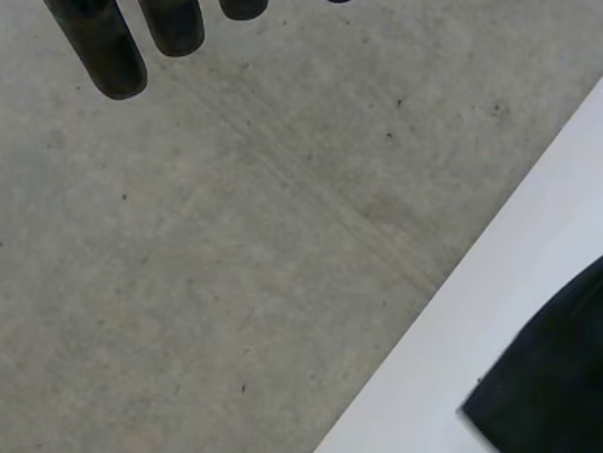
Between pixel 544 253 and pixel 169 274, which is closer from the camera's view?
pixel 544 253

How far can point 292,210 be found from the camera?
65.8 centimetres

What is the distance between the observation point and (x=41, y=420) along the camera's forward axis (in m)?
0.613

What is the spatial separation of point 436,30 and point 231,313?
1.280ft

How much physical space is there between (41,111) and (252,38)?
0.225 meters

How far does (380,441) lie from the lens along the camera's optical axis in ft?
1.694

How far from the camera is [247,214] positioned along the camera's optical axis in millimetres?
650

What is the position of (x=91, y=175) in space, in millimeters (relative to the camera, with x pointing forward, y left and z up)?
(631, 208, 51)

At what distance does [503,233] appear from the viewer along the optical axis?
2.035 feet

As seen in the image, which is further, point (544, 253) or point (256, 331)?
point (256, 331)

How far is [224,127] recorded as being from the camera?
0.652 meters

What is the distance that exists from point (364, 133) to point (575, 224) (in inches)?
10.39

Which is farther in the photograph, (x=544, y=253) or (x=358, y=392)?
(x=358, y=392)

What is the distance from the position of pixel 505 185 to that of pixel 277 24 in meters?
0.313

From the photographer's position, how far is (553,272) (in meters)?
0.456

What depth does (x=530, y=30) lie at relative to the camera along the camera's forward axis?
0.707 m

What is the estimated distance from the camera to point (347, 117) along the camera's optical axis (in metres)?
0.671

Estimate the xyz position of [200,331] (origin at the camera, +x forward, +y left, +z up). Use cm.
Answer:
(63.7, 10.1, -10.8)

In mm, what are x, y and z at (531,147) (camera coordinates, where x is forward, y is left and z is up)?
(700, -271, 93)

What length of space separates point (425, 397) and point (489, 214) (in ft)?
0.882

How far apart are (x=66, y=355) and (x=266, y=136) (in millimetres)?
295
